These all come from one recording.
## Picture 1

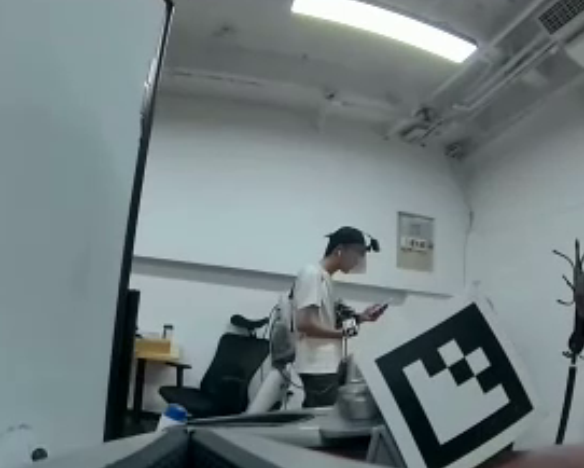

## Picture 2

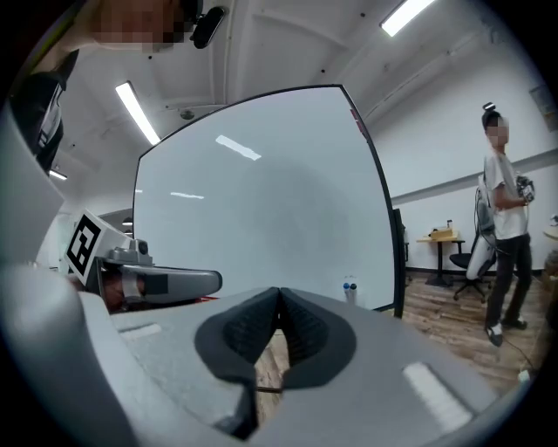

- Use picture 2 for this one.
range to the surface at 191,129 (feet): 1.6
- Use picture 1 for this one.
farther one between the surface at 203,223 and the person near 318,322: surface at 203,223
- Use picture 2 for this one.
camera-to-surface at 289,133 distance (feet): 1.4
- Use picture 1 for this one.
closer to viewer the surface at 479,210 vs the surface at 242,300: surface at 242,300
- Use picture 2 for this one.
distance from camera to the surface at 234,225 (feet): 1.4
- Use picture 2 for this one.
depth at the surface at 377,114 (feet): 5.9
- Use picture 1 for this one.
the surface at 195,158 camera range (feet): 9.5
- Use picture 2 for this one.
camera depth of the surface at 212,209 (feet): 1.4
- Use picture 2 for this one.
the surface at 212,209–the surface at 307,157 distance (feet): 1.2
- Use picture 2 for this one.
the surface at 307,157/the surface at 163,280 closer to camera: surface at 163,280
